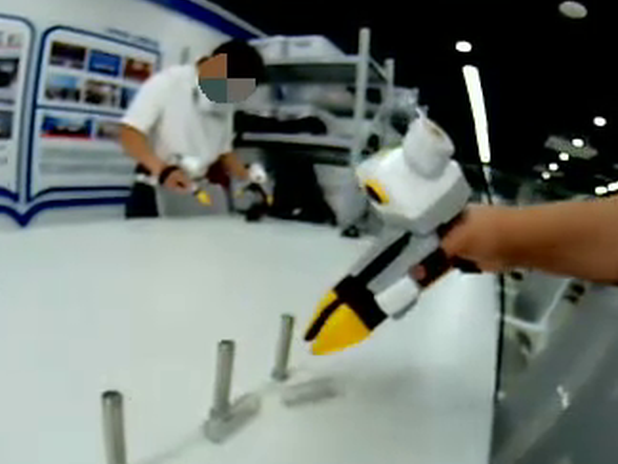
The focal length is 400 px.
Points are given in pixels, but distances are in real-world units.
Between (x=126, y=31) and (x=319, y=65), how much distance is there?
1.299 metres

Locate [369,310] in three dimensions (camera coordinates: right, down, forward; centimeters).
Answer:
(4.7, 5.8, 30.4)

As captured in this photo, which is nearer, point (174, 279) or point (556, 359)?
point (556, 359)

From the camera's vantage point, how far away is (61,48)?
1944 mm

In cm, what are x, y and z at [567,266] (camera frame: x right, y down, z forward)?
(22.2, 1.5, 29.6)

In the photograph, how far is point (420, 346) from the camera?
0.484m

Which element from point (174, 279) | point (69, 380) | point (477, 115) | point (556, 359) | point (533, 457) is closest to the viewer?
point (533, 457)

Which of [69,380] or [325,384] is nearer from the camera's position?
[69,380]

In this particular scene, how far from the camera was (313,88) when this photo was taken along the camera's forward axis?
329.8 cm

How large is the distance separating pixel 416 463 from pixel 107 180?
8.636 feet

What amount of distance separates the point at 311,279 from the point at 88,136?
214.3 cm

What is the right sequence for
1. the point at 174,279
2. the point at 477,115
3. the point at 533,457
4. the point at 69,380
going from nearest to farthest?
the point at 533,457 < the point at 69,380 < the point at 174,279 < the point at 477,115

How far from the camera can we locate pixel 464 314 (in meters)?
0.690

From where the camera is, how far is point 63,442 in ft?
0.633

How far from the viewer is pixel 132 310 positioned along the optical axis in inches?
17.78

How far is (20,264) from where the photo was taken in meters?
0.586

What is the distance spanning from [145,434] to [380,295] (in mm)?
194

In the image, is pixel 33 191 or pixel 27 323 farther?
pixel 33 191

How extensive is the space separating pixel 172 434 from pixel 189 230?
1023 millimetres

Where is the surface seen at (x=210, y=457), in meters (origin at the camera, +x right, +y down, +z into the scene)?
(-0.058, 0.138, 0.216)

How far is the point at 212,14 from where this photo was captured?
3.045 meters

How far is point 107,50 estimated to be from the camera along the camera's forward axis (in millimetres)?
2241

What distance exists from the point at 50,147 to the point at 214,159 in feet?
3.837
